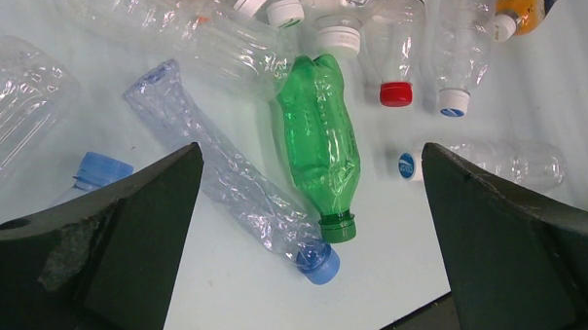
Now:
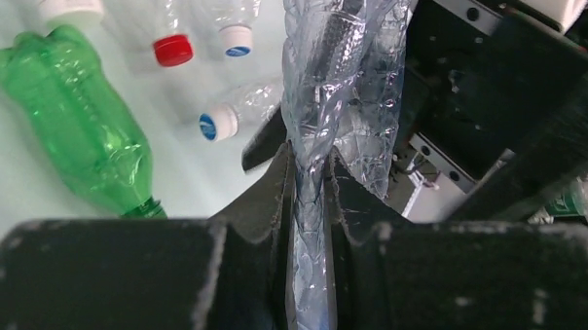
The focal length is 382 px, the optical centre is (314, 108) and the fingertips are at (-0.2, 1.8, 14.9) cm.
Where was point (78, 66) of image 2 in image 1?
[329, 89]
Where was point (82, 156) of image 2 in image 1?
[309, 158]
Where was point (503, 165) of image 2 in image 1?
out of view
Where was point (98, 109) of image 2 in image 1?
[333, 126]
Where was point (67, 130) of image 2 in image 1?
[304, 134]
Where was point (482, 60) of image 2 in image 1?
out of view
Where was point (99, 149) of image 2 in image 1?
[325, 158]
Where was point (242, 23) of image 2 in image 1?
[463, 89]
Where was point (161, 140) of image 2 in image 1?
[364, 164]
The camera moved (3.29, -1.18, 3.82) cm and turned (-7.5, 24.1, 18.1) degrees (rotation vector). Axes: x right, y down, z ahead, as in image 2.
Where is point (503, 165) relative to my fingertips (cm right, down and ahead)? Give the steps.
Match in image 1: out of view, so can't triangulate
Depth by eye ≈ 14.6 cm
Right of the camera = (x − centre x) × depth ÷ focal length = (503 − 314) × 14.6 ÷ 382 = 7.2 cm
Down from the camera = (y − centre y) × depth ÷ focal length = (165 − 108) × 14.6 ÷ 382 = 2.2 cm
From the fingertips = (right, down, depth) − fingertips = (7.2, 2.2, 14.6) − (-0.2, 1.8, 14.9) = (7.4, 0.4, -0.3) cm
Would closing now pinch that exact spot? no
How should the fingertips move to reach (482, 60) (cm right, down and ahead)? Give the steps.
Match in image 1: out of view, so can't triangulate
Depth by eye ≈ 16.5 cm
Right of the camera = (x − centre x) × depth ÷ focal length = (482 − 314) × 16.5 ÷ 382 = 7.3 cm
Down from the camera = (y − centre y) × depth ÷ focal length = (60 − 108) × 16.5 ÷ 382 = -2.1 cm
From the fingertips = (right, down, depth) − fingertips = (7.3, -2.1, 16.5) − (-0.2, 1.8, 14.9) = (7.5, -3.9, 1.6) cm
Would closing now pinch that exact spot? no
